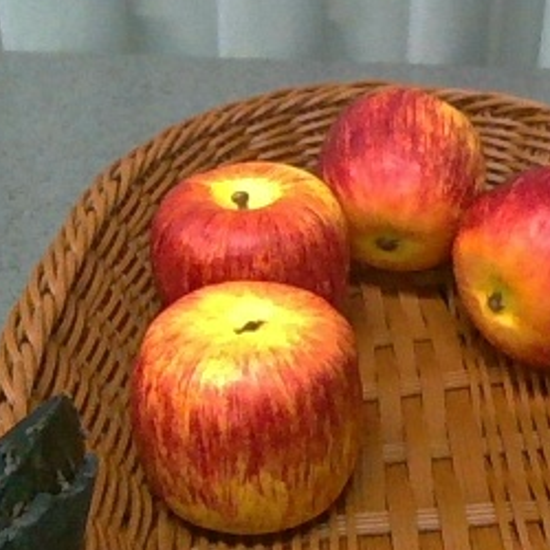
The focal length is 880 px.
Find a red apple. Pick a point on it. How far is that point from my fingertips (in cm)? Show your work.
Where the fingertips would meet: pixel (433, 409), depth ≈ 10.2 cm
Red apple: pixel (403, 155), depth ≈ 34.2 cm
Ahead = object depth − fingertip depth = 34.2 − 10.2 = 24.0 cm
Right of the fingertips ≈ 1.0 cm
Down from the fingertips ≈ -4.8 cm
Straight-line distance = √(ahead² + right² + down²) = √(24.0² + 1.0² + (-4.8)²) = 24.5 cm
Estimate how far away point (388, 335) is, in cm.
34.8
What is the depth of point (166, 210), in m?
0.307
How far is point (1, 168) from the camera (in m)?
0.491
